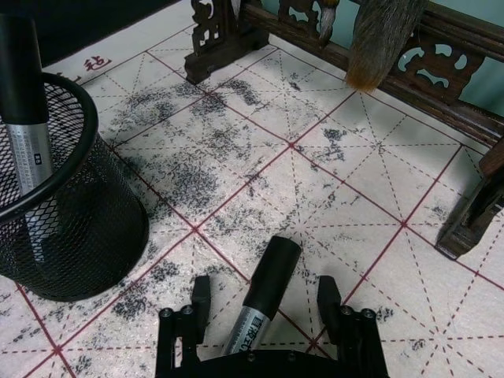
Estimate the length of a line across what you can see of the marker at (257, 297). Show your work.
True size: about 1.8 cm
Edges: (247, 293), (278, 306)
Size in the image = sqrt((278 - 247)^2 + (306 - 293)^2) = 34 px
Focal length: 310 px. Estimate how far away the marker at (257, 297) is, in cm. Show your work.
Depth = focal length * true size / size in the image = 310 * 1.8 / 34 = 16.4 cm
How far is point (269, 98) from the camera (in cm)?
28.0
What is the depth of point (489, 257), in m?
0.20
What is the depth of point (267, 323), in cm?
16.4
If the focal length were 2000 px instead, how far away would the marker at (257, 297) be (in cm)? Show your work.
Depth = focal length * true size / size in the image = 2000 * 1.8 / 34 = 105.9 cm
